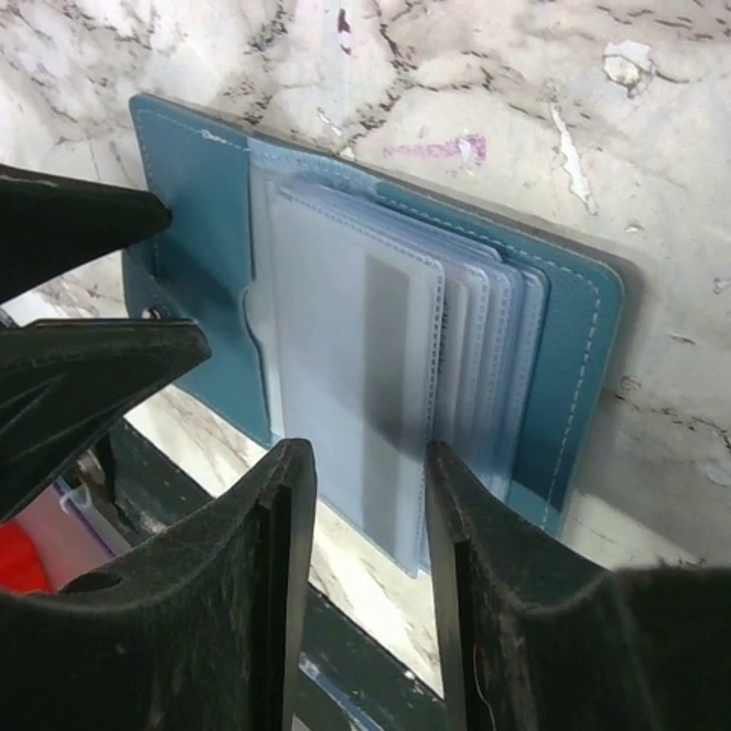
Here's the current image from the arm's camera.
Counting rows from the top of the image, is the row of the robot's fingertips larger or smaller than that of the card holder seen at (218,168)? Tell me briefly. The row number is larger for the robot's fingertips.
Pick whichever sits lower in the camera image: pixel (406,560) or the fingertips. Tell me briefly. In the camera image, pixel (406,560) appears lower than the fingertips.
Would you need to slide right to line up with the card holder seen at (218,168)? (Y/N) N
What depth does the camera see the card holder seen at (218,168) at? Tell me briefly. 17.7 cm from the camera.
